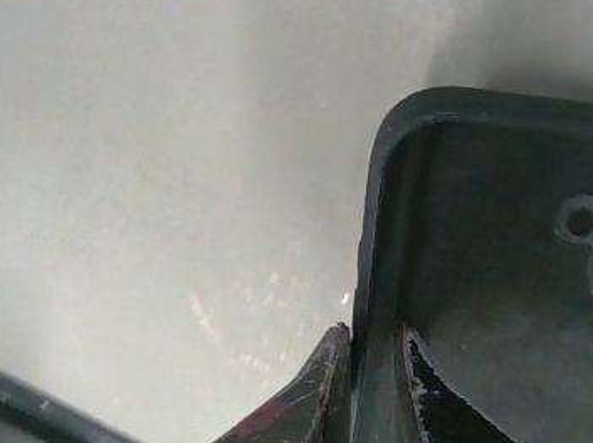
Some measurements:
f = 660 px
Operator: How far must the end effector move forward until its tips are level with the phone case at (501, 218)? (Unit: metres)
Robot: Approx. 0.016m.
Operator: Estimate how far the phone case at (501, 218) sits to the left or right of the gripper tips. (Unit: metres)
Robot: Close to 0.028m right.
